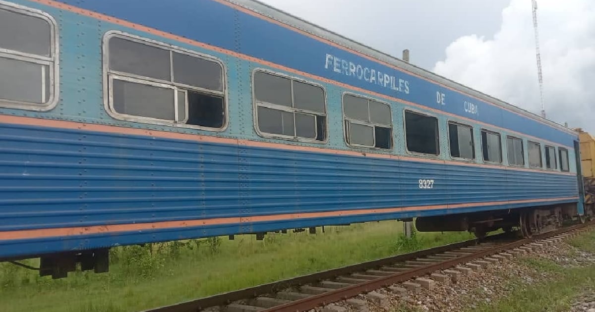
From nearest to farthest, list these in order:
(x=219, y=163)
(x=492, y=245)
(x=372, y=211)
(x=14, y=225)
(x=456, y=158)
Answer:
(x=14, y=225)
(x=219, y=163)
(x=372, y=211)
(x=456, y=158)
(x=492, y=245)

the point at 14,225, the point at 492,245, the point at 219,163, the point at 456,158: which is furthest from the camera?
the point at 492,245

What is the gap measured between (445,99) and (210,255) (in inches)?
249

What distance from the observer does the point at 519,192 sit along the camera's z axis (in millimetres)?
10617

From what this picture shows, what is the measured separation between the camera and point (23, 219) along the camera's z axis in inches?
121

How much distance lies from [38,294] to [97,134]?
5330 mm

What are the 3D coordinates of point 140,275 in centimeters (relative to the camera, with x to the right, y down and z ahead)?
(-306, 234, 843)

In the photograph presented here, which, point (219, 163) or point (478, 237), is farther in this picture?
point (478, 237)

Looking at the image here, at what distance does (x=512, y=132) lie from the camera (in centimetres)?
1075

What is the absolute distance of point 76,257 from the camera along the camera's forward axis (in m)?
3.96

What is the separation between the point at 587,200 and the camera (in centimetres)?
1662

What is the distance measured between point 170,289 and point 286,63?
170 inches

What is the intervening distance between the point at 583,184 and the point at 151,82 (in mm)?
16933

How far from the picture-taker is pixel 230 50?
184 inches

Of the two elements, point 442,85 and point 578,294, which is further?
point 442,85

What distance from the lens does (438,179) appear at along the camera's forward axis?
308 inches

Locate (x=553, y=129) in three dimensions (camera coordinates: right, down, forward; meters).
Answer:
(7.96, -0.82, 13.43)

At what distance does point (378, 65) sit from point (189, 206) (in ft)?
13.4

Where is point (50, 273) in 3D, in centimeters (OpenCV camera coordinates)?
(-222, 106, 389)

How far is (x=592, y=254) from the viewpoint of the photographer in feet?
32.3

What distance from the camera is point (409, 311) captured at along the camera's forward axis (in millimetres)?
5297

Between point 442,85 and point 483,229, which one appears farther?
point 483,229

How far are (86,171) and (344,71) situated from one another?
12.7 ft
